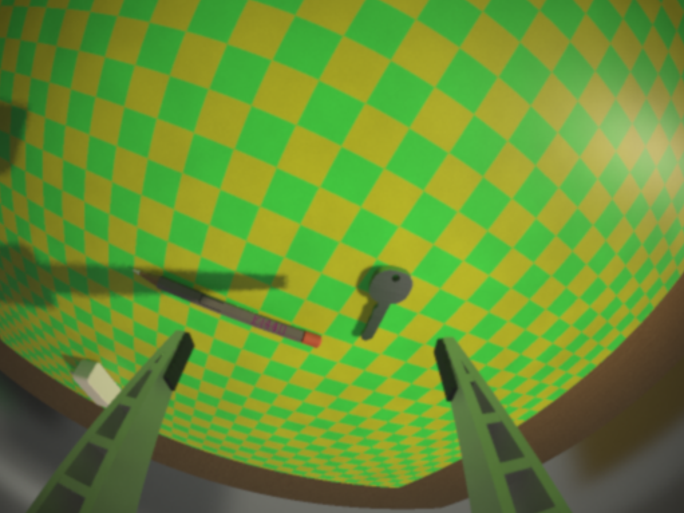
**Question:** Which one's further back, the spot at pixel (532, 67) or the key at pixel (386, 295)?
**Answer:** The key at pixel (386, 295).

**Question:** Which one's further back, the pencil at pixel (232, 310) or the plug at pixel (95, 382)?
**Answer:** The plug.

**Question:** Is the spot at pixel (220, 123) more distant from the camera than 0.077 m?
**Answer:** Yes.

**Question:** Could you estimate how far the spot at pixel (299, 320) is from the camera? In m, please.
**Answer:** 0.153 m.

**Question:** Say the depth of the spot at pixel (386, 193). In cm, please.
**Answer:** 11.6 cm.

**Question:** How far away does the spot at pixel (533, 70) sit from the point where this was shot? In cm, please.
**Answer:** 8.5 cm.

